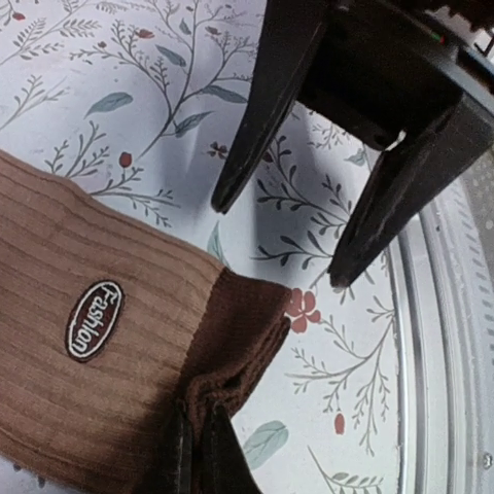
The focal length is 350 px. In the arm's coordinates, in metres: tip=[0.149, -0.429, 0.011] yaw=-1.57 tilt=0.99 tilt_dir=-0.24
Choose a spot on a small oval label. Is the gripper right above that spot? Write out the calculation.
Small oval label: pixel (95, 314)
Spot straight below the gripper: (187, 419)
Error right in the image ≈ -0.032 m
Error up in the image ≈ 0.030 m
Image right, in the arm's axes = (cos(yaw), sin(yaw)) = (cos(-1.57), sin(-1.57)) = (0.001, -1.000)
Image up, in the arm's axes = (-sin(yaw), cos(yaw)) = (1.000, 0.001)
Move = error right × image right + error up × image up = -0.032 × (0.001, -1.000) + 0.030 × (1.000, 0.001) = (0.030, 0.032) m
New position = tip + move = (0.149, -0.429) + (0.030, 0.032) = (0.179, -0.397) m
Distance to move = √(0.030² + 0.032²) = 0.044 m
Lined up (within 0.02 m)? 0.044 ≥ 0.02, so no
